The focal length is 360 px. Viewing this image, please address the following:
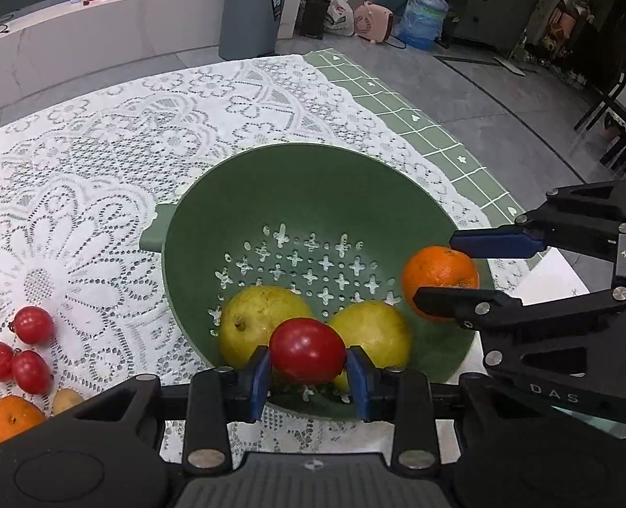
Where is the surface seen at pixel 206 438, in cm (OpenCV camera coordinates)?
(-2.2, 3.8, 6.5)

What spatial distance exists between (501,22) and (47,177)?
3298 millimetres

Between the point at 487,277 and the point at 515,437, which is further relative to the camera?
the point at 487,277

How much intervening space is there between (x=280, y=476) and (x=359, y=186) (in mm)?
247

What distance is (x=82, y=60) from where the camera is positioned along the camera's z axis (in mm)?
1053

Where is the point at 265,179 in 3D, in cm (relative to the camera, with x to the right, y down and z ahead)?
(-3.5, -5.6, 26.1)

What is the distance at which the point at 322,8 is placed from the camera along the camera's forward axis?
1558mm

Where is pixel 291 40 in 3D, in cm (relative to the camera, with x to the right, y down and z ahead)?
(-11.2, -110.7, 161.3)

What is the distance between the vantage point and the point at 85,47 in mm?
1023

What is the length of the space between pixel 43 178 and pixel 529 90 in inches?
121.78

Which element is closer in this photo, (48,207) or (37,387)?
(37,387)

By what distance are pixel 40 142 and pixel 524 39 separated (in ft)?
12.72

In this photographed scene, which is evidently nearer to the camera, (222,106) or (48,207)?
(48,207)

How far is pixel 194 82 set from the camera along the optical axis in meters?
0.44

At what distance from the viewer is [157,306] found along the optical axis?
0.813ft

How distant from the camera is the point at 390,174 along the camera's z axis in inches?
10.55

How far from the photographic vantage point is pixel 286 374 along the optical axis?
0.14 metres

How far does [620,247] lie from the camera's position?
10.9cm

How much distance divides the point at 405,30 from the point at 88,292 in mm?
2387

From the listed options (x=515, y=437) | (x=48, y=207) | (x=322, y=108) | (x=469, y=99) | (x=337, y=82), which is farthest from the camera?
(x=469, y=99)

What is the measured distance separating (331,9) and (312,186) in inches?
73.50

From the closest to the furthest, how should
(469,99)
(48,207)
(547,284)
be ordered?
(48,207) → (547,284) → (469,99)

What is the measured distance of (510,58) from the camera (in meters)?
2.72
